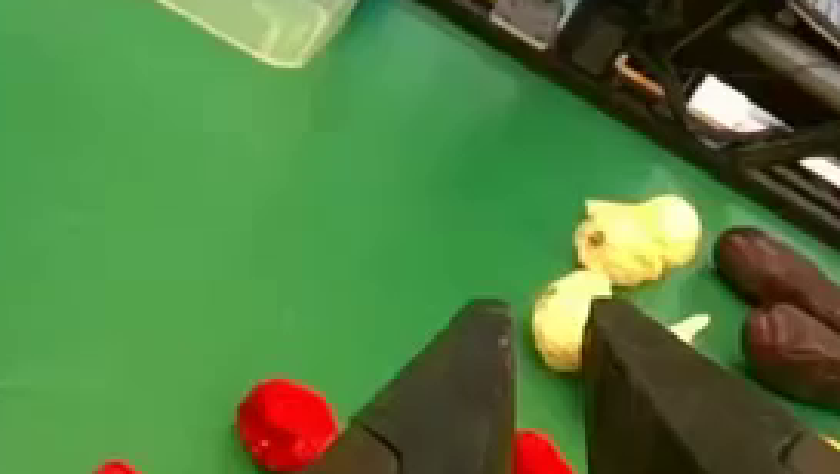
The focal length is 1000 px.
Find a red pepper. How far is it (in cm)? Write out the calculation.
Position in the image: (287, 426)
Edge pixels: (253, 456), (316, 393)
Size in the image = sqrt((316 - 253)**2 + (456 - 393)**2) = 89 px
Physical size ~ 2.6 cm
Depth = focal length * physical size / size in the image = 1000 * 2.6 / 89 = 29.2 cm
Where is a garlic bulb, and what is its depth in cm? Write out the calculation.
Position in the image: (561, 309)
Edge pixels: (544, 363), (584, 272)
Size in the image = sqrt((584 - 544)**2 + (363 - 272)**2) = 99 px
Physical size ~ 4.6 cm
Depth = focal length * physical size / size in the image = 1000 * 4.6 / 99 = 46.5 cm
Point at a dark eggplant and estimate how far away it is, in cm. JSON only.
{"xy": [801, 358], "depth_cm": 51.2}
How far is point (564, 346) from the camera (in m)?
0.428
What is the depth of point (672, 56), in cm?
82.6
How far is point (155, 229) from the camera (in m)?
0.378
